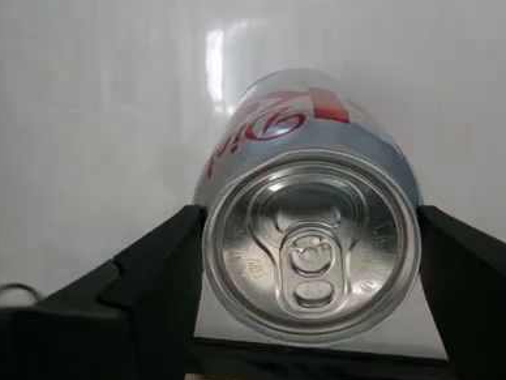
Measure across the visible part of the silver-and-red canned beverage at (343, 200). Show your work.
Physical size: about 5.1 cm
Edges: (208, 220), (418, 190)
Apparent size = sqrt((418 - 208)^2 + (220 - 190)^2) = 212 px
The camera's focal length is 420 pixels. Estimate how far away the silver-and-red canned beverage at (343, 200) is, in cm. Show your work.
Distance = focal length * physical size / apparent size = 420 * 5.1 / 212 = 10.1 cm
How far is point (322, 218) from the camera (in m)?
0.10
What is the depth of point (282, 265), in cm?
10.4
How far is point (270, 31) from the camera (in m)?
0.29
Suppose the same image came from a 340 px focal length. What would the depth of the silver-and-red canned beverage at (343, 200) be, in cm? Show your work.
Distance = focal length * physical size / apparent size = 340 * 5.1 / 212 = 8.2 cm
